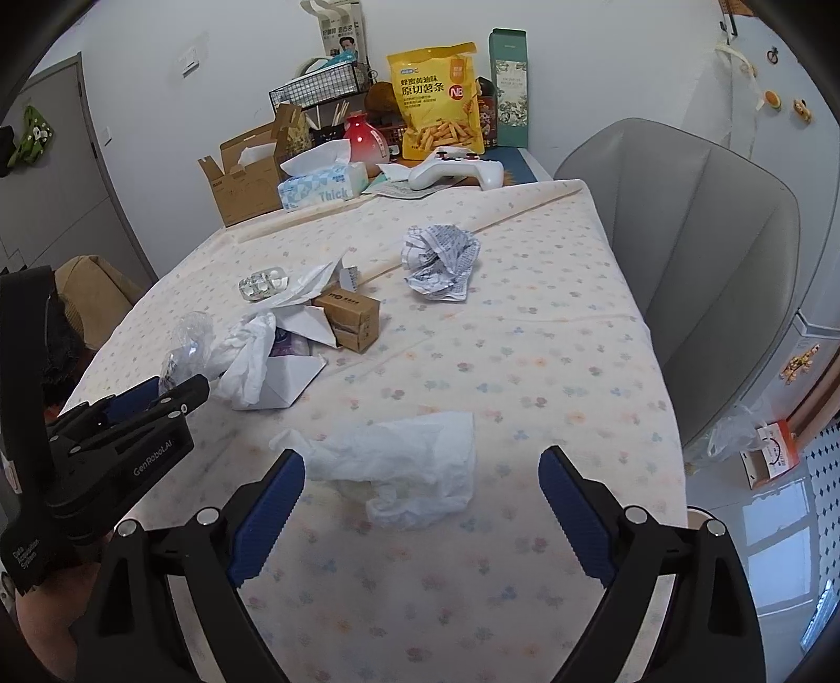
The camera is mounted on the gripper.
how far away is the small brown box at (351, 314) from the camera in this shot
Answer in cm. 21.4 centimeters
open gripper how much for the small brown box at (351, 314) (cm)? 3.7 centimeters
